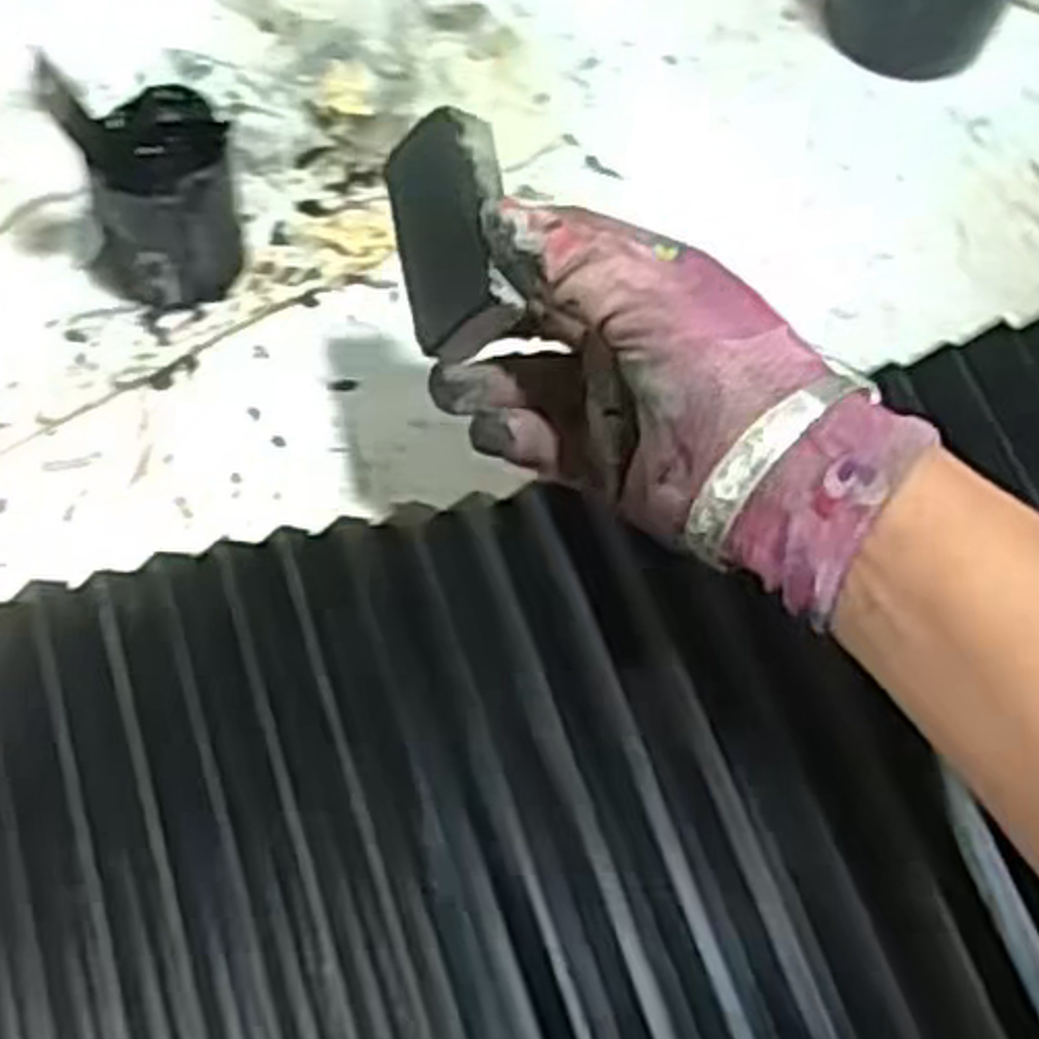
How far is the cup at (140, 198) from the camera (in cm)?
47.5
